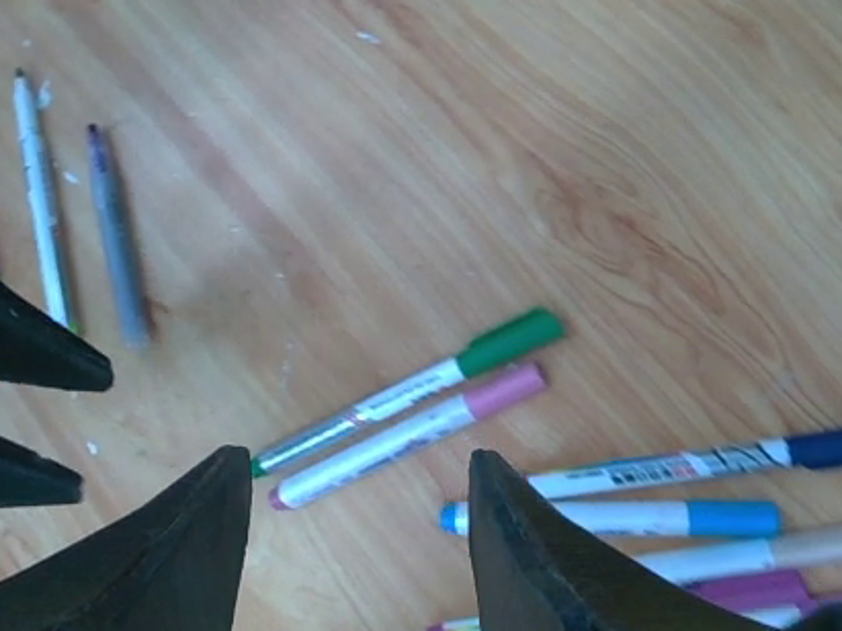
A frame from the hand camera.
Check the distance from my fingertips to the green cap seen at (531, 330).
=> 6.7 inches.
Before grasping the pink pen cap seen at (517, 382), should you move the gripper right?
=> Yes.
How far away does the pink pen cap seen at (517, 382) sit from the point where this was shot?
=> 12.0 inches.
